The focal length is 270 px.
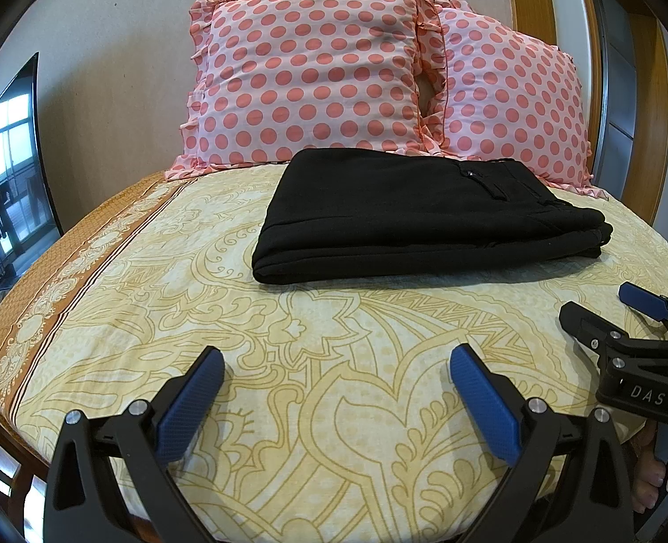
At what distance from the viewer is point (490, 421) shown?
69 mm

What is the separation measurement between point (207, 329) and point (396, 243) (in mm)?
116

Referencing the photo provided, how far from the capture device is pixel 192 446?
0.265ft

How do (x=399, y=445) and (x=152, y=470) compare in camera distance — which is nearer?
(x=152, y=470)

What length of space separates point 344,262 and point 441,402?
0.090 m

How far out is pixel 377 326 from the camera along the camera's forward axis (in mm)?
134

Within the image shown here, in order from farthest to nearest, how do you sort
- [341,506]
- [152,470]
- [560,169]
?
1. [560,169]
2. [341,506]
3. [152,470]

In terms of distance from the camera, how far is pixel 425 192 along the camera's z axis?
23.6 centimetres

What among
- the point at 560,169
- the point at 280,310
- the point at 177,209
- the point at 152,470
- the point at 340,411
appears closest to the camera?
the point at 152,470

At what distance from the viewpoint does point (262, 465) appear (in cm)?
7.8

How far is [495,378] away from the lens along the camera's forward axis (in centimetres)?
7.9

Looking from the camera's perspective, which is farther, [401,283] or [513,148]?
[513,148]

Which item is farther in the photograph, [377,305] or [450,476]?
[377,305]

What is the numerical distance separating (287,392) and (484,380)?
7.7 cm

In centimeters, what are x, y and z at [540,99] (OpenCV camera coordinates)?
(40.1, -34.0, 33.5)

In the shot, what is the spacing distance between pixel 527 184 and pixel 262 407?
343 mm

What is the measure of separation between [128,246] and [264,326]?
20.1 cm

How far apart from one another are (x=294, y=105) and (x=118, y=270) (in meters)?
0.362

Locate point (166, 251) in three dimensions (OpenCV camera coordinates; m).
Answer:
(-0.144, -0.017, 0.202)

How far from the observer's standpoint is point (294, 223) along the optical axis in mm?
176

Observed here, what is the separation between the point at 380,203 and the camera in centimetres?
21.7

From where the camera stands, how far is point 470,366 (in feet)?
0.294

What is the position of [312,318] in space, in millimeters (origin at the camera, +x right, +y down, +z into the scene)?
(-11, 24, 140)
